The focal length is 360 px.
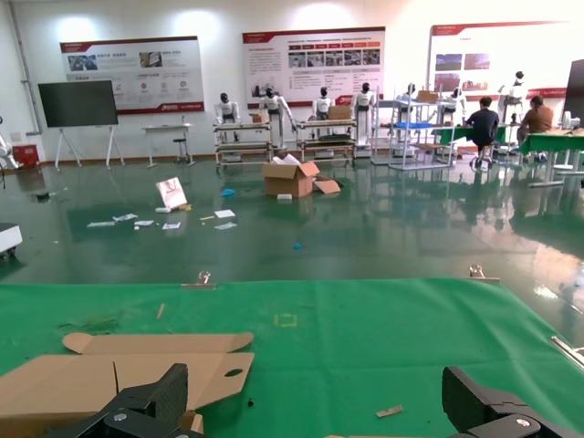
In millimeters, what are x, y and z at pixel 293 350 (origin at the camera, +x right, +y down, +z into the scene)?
(-1, 199, 547)

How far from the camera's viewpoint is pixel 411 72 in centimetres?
652.4

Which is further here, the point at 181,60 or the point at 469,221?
the point at 181,60

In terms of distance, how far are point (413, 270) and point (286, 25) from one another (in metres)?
5.427

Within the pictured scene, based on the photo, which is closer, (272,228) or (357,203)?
(272,228)

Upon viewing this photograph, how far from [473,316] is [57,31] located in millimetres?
7609

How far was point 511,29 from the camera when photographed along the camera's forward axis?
5.905m

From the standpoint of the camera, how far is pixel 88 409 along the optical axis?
1.277ft

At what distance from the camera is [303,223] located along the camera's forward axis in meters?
3.887

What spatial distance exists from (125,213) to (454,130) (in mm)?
5166

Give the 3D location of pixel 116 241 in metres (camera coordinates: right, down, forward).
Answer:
(-1.706, 0.194, 3.417)

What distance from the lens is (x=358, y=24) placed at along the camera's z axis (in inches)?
252.63

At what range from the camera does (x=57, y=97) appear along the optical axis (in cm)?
608.6

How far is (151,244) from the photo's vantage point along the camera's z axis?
3356 millimetres

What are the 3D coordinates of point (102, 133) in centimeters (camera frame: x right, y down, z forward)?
(-356.0, -162.8, 660.2)

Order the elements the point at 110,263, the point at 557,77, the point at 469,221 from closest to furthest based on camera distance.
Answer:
the point at 110,263 < the point at 469,221 < the point at 557,77

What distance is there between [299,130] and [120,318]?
6.497m

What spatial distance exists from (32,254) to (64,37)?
4.681m

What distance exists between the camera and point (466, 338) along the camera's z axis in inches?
22.04

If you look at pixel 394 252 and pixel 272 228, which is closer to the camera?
pixel 394 252

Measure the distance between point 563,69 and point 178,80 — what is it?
6.646m

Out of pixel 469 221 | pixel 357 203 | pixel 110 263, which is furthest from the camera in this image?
pixel 357 203

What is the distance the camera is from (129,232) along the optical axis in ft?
11.998
